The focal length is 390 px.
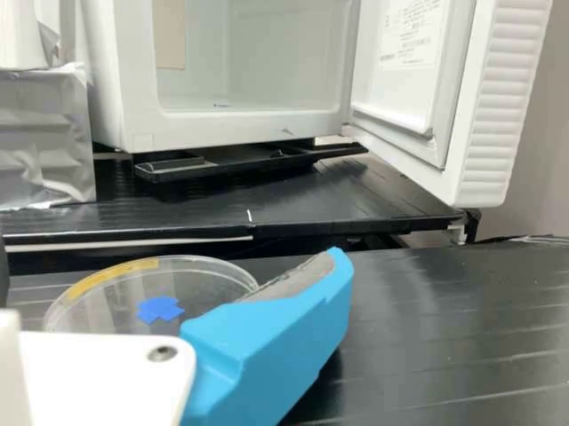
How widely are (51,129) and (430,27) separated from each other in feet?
1.03

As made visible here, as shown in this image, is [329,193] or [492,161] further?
[329,193]

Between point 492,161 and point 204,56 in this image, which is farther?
point 204,56

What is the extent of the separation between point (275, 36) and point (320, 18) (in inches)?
3.58

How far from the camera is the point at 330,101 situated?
0.54 meters

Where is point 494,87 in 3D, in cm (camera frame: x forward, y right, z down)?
(22.6, 11.9, -7.3)

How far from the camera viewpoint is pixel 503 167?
0.797 feet

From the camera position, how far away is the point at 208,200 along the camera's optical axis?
1.207 feet

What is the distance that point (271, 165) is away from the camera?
42.8 centimetres

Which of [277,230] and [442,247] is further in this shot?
[277,230]

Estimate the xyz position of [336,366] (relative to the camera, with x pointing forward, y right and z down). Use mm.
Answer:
(155, 19, 61)

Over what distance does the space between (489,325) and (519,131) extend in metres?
0.12

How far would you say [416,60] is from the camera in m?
0.32

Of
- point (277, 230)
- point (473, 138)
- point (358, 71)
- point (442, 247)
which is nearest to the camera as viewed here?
point (473, 138)

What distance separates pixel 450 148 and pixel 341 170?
0.23m

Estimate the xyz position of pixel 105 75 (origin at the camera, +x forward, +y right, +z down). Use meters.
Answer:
(0.355, -0.165, -0.124)

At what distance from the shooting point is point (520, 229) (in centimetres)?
38.0

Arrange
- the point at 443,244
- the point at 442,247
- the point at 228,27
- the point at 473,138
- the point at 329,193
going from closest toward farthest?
the point at 473,138
the point at 442,247
the point at 443,244
the point at 329,193
the point at 228,27

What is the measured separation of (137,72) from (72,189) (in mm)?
119

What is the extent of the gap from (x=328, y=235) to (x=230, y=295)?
0.15 meters

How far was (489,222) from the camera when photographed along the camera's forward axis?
0.41 meters

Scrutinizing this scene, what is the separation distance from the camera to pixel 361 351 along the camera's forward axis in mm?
163

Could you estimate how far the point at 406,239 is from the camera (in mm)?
348
